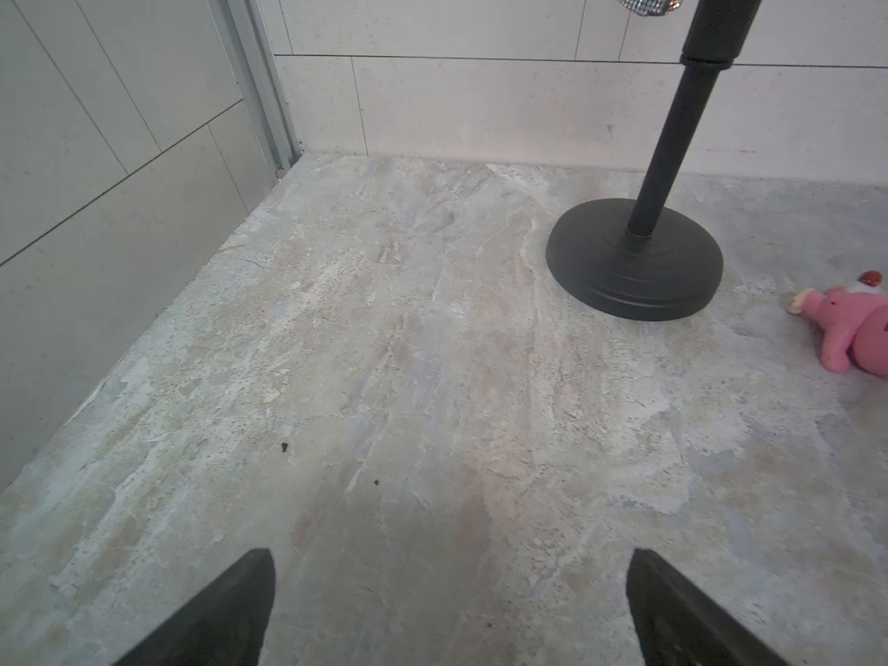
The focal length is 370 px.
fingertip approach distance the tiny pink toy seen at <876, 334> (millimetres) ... 116
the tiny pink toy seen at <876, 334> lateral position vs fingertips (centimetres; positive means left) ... -23
